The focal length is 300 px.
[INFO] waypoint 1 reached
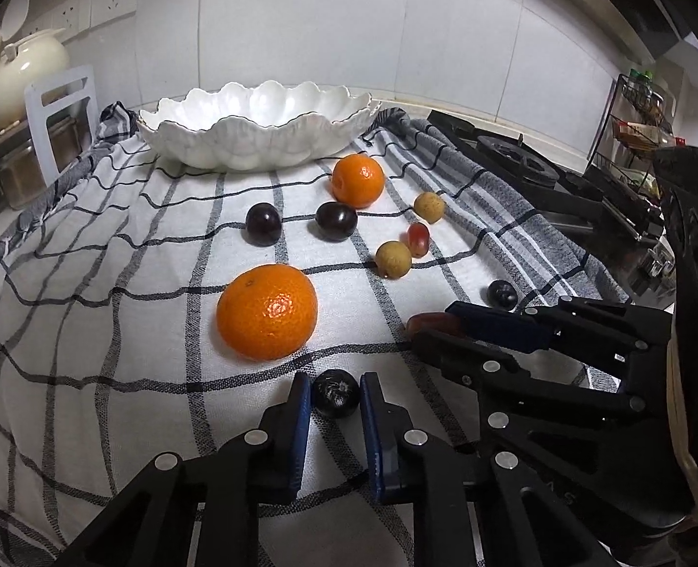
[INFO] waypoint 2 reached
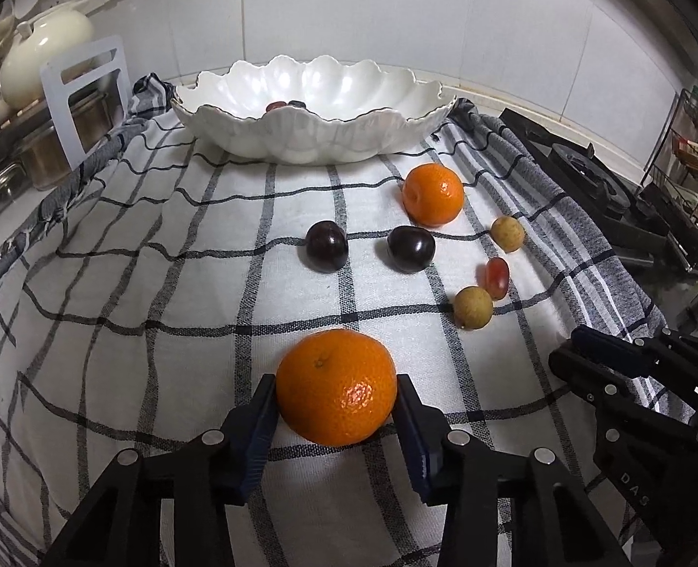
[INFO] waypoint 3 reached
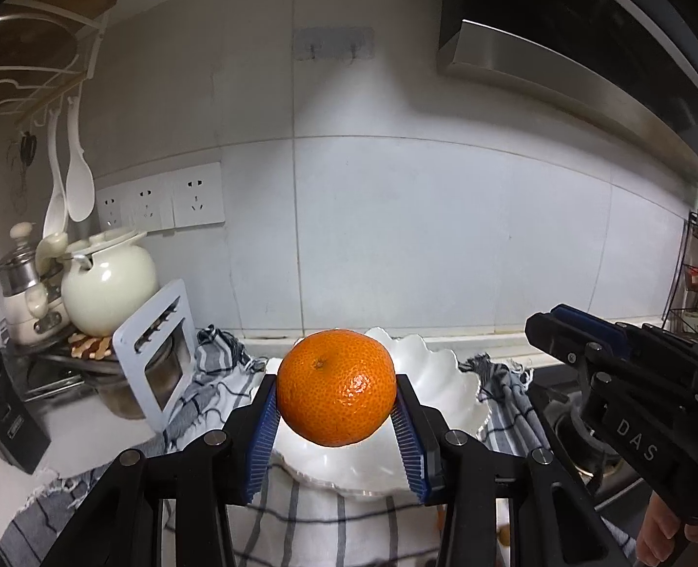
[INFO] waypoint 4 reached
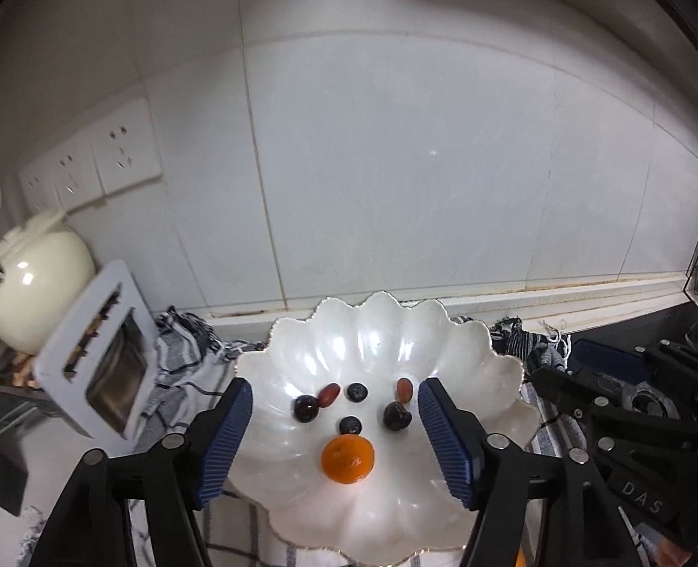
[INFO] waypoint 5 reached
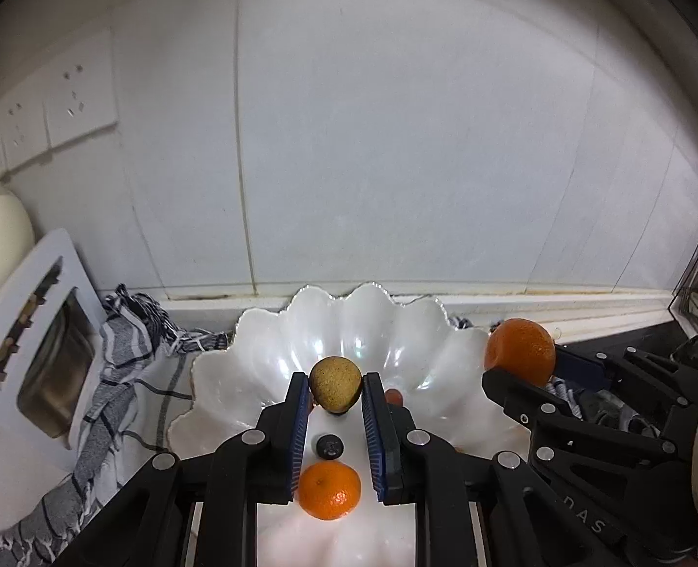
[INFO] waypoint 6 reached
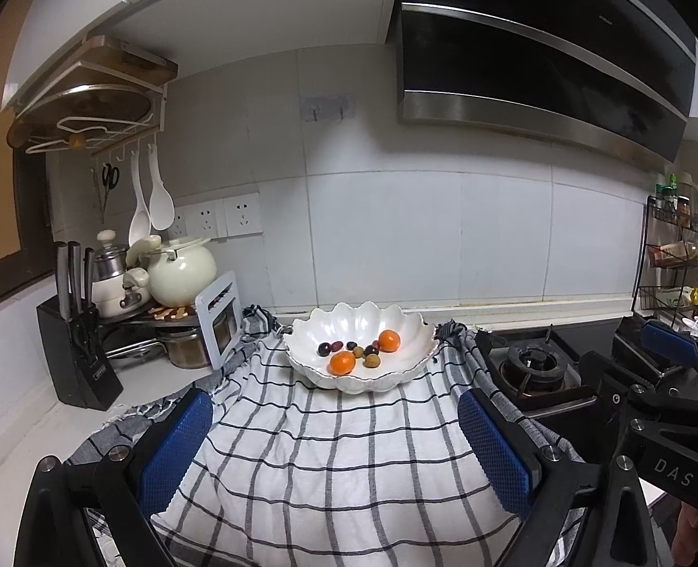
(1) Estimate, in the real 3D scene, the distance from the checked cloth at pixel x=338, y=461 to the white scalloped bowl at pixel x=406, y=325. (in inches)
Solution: approx. 13.5 inches
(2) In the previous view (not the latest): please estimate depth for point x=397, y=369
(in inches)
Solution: approx. 11.4 inches
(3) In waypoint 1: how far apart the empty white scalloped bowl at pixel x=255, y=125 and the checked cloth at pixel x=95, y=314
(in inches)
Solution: approx. 7.0 inches
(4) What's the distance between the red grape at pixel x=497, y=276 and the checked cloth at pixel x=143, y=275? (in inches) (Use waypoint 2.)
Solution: approx. 8.7 inches
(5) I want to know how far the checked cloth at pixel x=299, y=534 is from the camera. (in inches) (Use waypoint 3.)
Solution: approx. 8.5 inches
